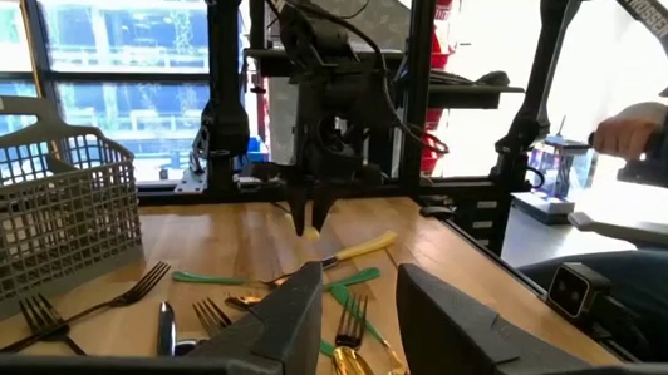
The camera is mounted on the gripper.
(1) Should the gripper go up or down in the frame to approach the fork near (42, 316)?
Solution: Down.
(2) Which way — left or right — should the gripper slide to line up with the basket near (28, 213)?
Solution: Left.
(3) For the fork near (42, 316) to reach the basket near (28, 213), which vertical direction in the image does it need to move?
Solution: Up.
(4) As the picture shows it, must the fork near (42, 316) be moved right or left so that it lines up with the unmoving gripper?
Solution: Right.
